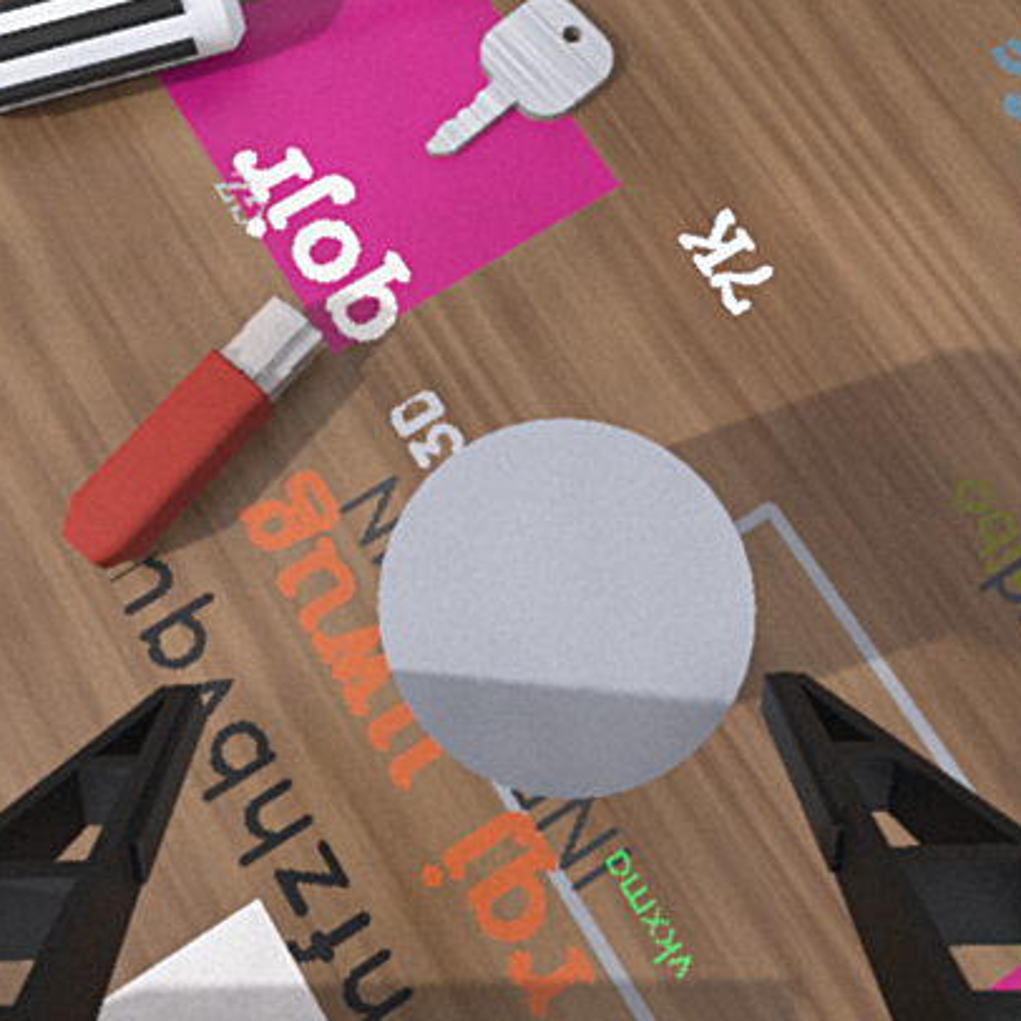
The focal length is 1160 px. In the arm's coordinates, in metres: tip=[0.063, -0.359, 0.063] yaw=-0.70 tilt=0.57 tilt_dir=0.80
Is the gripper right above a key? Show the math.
Key: pixel (531, 69)
Spot straight below the gripper: (478, 698)
Gap right in the image ~ 0.017 m
Gap up in the image ~ 0.121 m
Image right, in the arm's axes = (cos(yaw), sin(yaw)) = (cos(-0.70), sin(-0.70)) = (0.765, -0.644)
Image up, in the arm's axes = (-sin(yaw), cos(yaw)) = (0.644, 0.765)
Move = gap right * image right + gap up * image up = 0.017 * (0.765, -0.644) + 0.121 * (0.644, 0.765) = (0.091, 0.082) m
Goal = tip + move = (0.063, -0.359) + (0.091, 0.082) = (0.154, -0.277) m
Distance to move = sqrt(0.091**2 + 0.082**2) = 0.122 m
Lined up (within 0.02 m)? 0.122 >= 0.02, so no
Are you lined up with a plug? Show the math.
Plug: pixel (189, 438)
Spot straight below the gripper: (478, 698)
Gap right in the image ~ -0.047 m
Gap up in the image ~ 0.044 m
Image right, in the arm's axes = (cos(yaw), sin(yaw)) = (cos(-0.70), sin(-0.70)) = (0.765, -0.644)
Image up, in the arm's axes = (-sin(yaw), cos(yaw)) = (0.644, 0.765)
Move = gap right * image right + gap up * image up = -0.047 * (0.765, -0.644) + 0.044 * (0.644, 0.765) = (-0.008, 0.064) m
Goal = tip + move = (0.063, -0.359) + (-0.008, 0.064) = (0.055, -0.295) m
Distance to move = sqrt((-0.008)**2 + 0.064**2) = 0.064 m
Lined up (within 0.02 m)? 0.064 >= 0.02, so no
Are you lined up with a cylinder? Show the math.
Cylinder: pixel (567, 609)
Spot straight below the gripper: (478, 698)
Gap right in the image ~ 0.012 m
Gap up in the image ~ 0.010 m
Image right, in the arm's axes = (cos(yaw), sin(yaw)) = (cos(-0.70), sin(-0.70)) = (0.765, -0.644)
Image up, in the arm's axes = (-sin(yaw), cos(yaw)) = (0.644, 0.765)
Move = gap right * image right + gap up * image up = 0.012 * (0.765, -0.644) + 0.010 * (0.644, 0.765) = (0.016, 0.000) m
Goal = tip + move = (0.063, -0.359) + (0.016, 0.000) = (0.079, -0.359) m
Distance to move = sqrt(0.016**2 + 0.000**2) = 0.016 m
Lined up (within 0.02 m)? 0.016 < 0.02, so yes
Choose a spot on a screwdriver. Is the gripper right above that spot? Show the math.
Screwdriver: pixel (147, 18)
Spot straight below the gripper: (478, 698)
Gap right in the image ~ -0.056 m
Gap up in the image ~ 0.124 m
Image right, in the arm's axes = (cos(yaw), sin(yaw)) = (cos(-0.70), sin(-0.70)) = (0.765, -0.644)
Image up, in the arm's axes = (-sin(yaw), cos(yaw)) = (0.644, 0.765)
Move = gap right * image right + gap up * image up = -0.056 * (0.765, -0.644) + 0.124 * (0.644, 0.765) = (0.037, 0.131) m
Goal = tip + move = (0.063, -0.359) + (0.037, 0.131) = (0.100, -0.228) m
Distance to move = sqrt(0.037**2 + 0.131**2) = 0.136 m
Lined up (within 0.02 m)? 0.136 >= 0.02, so no
